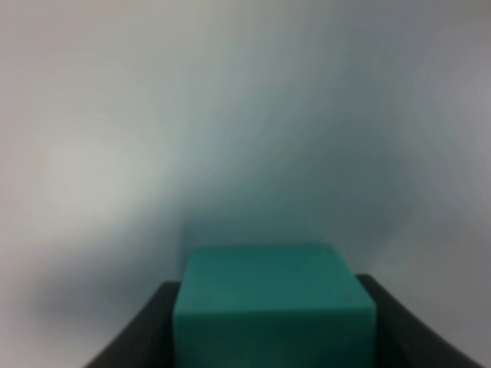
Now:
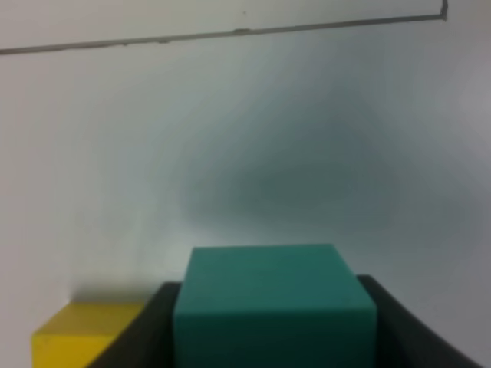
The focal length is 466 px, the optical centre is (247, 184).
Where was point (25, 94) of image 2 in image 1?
out of view
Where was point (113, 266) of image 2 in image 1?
out of view
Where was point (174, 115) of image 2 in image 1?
out of view
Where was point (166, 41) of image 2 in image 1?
out of view
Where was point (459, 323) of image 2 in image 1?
on the gripper
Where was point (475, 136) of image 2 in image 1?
out of view
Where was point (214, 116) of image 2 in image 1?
out of view
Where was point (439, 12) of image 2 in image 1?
out of view
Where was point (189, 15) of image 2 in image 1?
out of view
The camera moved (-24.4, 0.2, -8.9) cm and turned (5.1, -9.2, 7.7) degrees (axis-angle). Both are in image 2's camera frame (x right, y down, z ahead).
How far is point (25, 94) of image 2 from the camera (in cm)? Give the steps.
In image 1: out of view, so can't triangulate
Depth: about 22.7 cm
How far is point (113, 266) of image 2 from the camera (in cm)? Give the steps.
In image 1: out of view, so can't triangulate
Depth: about 23.0 cm
